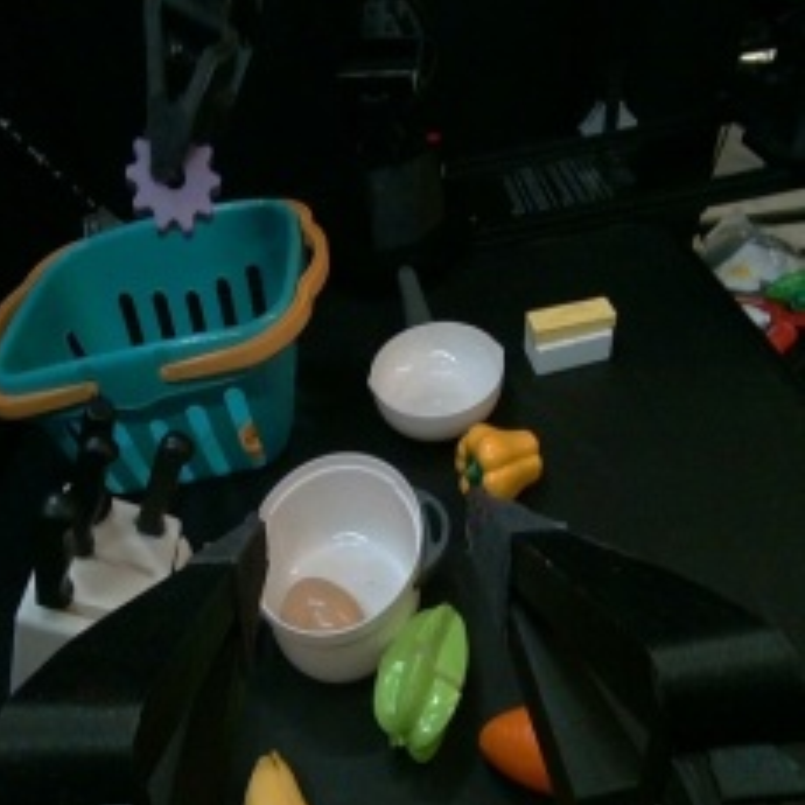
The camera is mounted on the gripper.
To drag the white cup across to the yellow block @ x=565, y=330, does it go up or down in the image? Up
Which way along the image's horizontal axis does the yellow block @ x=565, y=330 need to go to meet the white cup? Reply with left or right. Left
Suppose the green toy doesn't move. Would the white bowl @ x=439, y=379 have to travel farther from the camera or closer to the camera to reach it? Closer
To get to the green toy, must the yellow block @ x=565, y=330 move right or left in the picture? Left
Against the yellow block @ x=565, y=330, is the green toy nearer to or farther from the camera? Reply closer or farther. Closer
